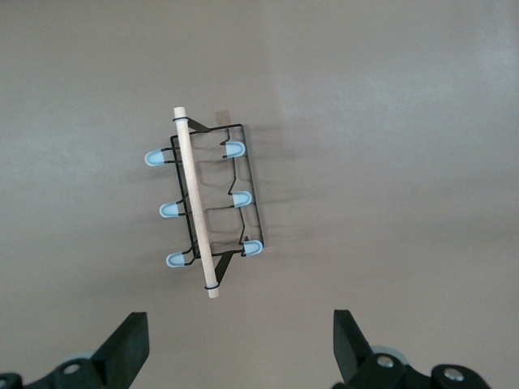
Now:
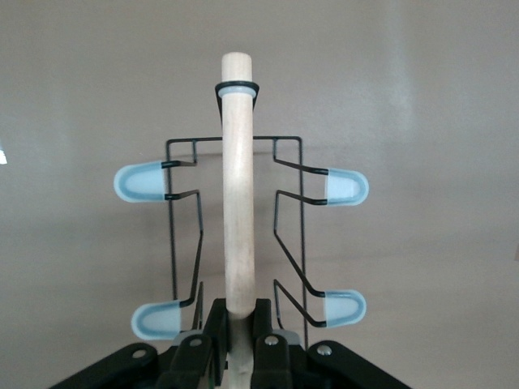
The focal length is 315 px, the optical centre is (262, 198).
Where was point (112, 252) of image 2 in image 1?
[303, 184]
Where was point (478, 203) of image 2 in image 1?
out of view
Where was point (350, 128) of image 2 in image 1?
[473, 84]
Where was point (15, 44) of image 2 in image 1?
[236, 42]
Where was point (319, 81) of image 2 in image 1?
[450, 51]
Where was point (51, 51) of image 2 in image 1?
[259, 45]
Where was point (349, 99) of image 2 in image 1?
[472, 63]
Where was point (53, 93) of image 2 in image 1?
[261, 74]
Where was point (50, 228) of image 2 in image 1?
[260, 170]
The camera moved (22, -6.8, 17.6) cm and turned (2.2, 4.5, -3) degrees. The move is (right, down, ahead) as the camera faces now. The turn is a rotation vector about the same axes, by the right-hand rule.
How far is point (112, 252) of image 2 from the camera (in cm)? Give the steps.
In image 1: (303, 184)
Lens distortion: small
Without the rotation = (303, 184) rotated by (-2.2, -4.5, 3) degrees = (278, 198)
Parallax in x = 278 - 112 = 166 px
Pixels from centre = 278 - 262 = 16 px
Depth = (focal length * move right - pixels from centre * move ahead) / parallax = (315 * 22 - 16 * 17.6) / 166 = (6930 - 281.6) / 166 = 6648.4 / 166 = 40.1 cm
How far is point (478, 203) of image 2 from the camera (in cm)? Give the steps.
In image 1: out of view, so can't triangulate
Estimated depth ~ 41.4 cm
